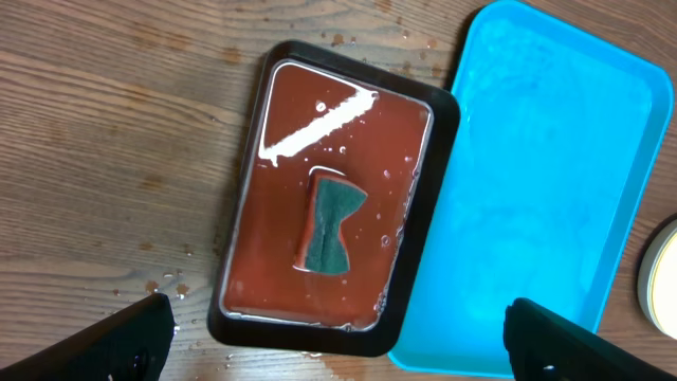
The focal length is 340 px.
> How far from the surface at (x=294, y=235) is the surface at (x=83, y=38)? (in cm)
24.3
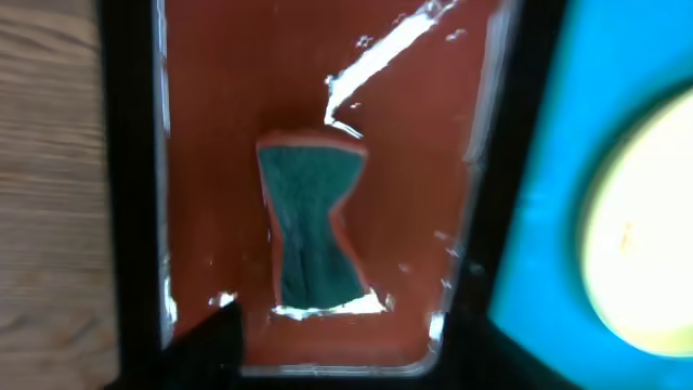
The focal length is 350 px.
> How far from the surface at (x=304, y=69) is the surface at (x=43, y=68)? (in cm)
12.3
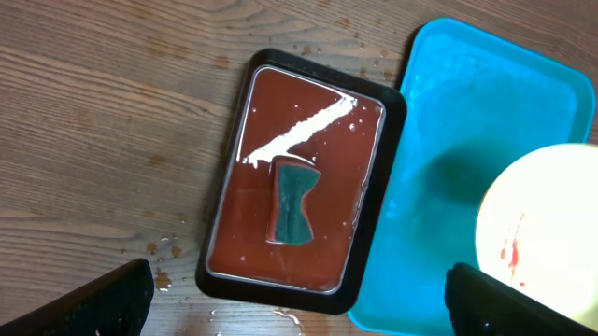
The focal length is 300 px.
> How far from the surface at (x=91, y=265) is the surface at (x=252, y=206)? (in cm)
18.6
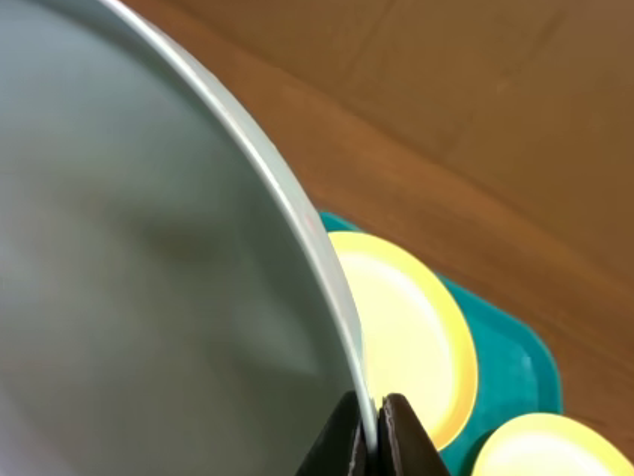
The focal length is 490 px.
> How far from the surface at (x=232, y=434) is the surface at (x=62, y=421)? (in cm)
5.7
